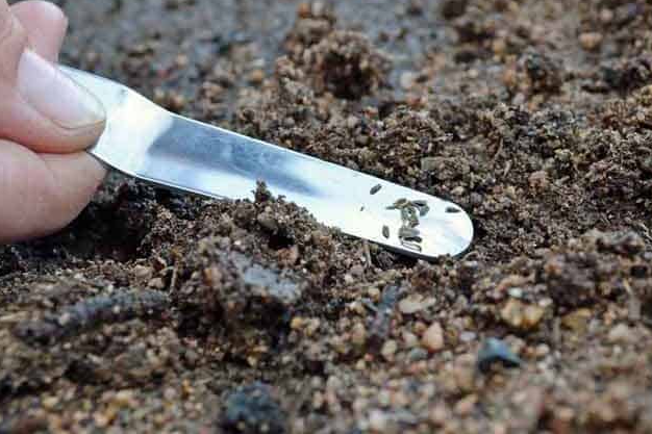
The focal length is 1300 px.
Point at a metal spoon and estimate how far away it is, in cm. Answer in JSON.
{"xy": [268, 163], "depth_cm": 20.2}
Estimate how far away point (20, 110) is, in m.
0.193
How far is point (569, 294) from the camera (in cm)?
17.7
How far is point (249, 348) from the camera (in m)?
0.182
